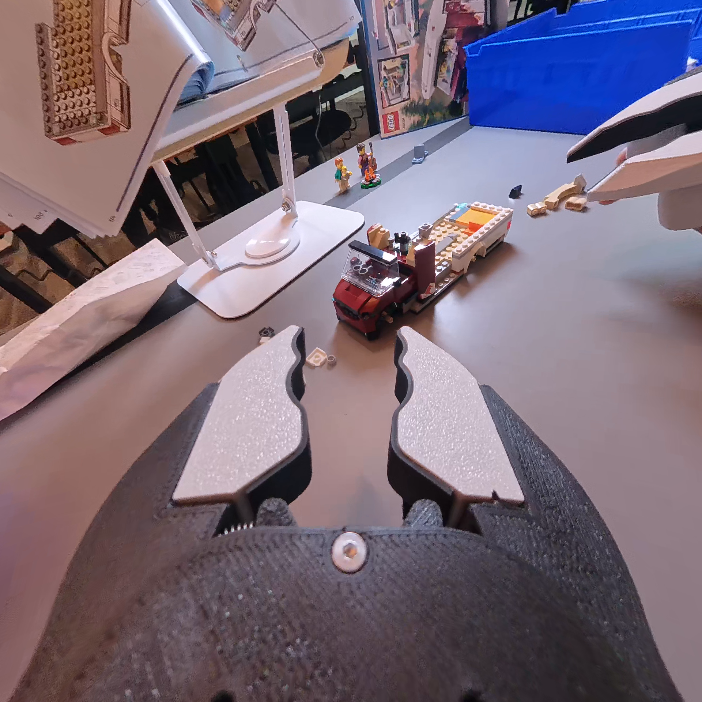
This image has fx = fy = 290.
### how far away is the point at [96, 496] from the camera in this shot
8.4in

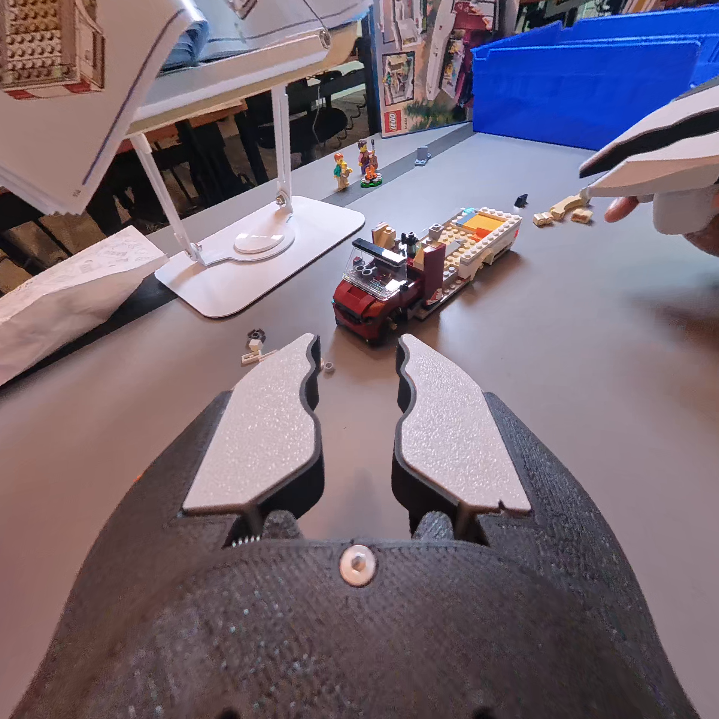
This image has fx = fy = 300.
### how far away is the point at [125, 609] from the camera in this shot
1.9in

